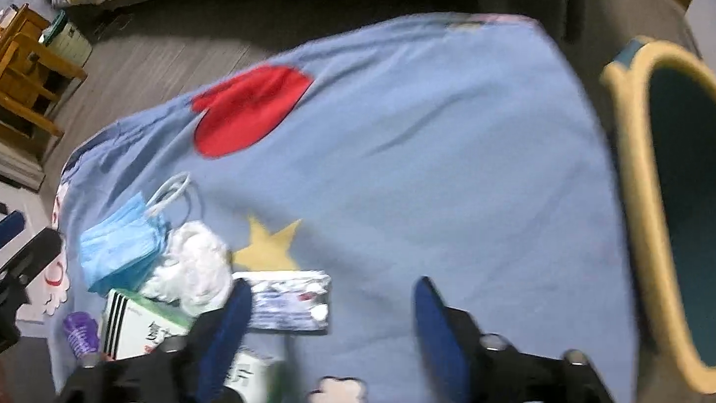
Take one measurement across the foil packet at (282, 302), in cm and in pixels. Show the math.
Actual size ≈ 3.4 cm
Endpoints: (282, 270), (282, 333)
Apparent size = 333 - 270 = 63 px
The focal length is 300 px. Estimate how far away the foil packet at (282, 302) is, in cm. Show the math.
Depth = focal length * actual size / apparent size = 300 * 3.4 / 63 = 16.2 cm
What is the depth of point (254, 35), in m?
0.562
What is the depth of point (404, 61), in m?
0.169
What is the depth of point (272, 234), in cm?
16.8
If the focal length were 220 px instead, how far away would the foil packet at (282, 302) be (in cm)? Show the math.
Depth = focal length * actual size / apparent size = 220 * 3.4 / 63 = 11.9 cm
